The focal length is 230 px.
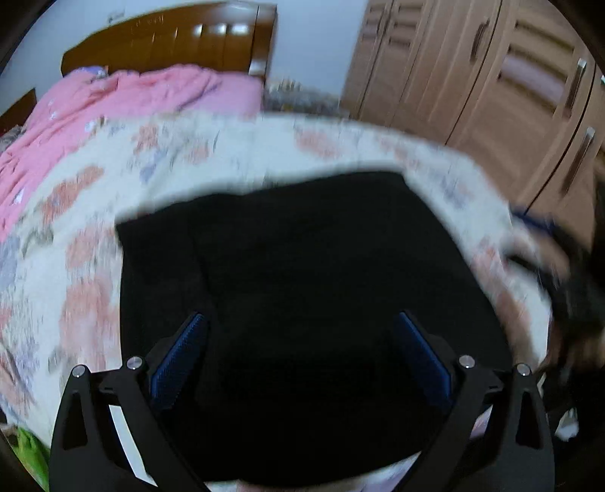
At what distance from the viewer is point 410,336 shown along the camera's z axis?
84 millimetres

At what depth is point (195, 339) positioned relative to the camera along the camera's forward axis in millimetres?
89

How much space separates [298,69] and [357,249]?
173.7 cm

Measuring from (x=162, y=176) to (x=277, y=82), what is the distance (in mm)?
1510

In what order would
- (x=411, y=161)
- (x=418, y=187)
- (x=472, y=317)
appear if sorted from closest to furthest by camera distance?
(x=472, y=317) → (x=418, y=187) → (x=411, y=161)

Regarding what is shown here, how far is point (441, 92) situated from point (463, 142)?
9.62 inches

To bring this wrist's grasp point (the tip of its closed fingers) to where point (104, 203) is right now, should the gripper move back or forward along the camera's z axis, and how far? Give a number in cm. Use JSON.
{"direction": "forward", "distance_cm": 9.8}

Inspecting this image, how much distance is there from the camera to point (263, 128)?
15.27 inches

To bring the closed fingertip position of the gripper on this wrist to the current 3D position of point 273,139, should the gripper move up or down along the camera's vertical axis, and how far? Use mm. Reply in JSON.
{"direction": "up", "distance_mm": 223}

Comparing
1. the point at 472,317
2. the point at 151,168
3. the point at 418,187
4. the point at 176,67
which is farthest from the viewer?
the point at 176,67

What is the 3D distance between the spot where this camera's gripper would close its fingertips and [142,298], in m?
0.117

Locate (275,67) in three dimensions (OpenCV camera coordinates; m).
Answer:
(-0.184, -1.301, 1.288)

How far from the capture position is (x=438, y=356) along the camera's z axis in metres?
0.064

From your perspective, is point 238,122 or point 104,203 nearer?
point 104,203

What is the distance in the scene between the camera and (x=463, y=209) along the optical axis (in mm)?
363

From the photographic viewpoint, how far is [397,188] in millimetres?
260

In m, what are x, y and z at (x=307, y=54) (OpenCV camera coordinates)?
(0.043, -1.388, 1.236)

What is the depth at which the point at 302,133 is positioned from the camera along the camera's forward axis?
401 mm

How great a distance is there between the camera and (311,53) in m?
1.227

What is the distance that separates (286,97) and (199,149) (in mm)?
1180

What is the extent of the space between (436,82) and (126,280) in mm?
1090

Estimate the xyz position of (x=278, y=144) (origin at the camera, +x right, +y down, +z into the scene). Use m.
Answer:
(-0.038, -0.173, 0.359)

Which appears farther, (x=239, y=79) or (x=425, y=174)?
(x=239, y=79)

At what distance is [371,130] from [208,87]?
863mm

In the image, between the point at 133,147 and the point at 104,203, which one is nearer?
the point at 104,203

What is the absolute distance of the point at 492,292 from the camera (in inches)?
9.96

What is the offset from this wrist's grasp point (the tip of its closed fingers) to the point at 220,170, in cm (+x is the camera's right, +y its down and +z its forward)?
(-11.1, -14.3, 16.2)
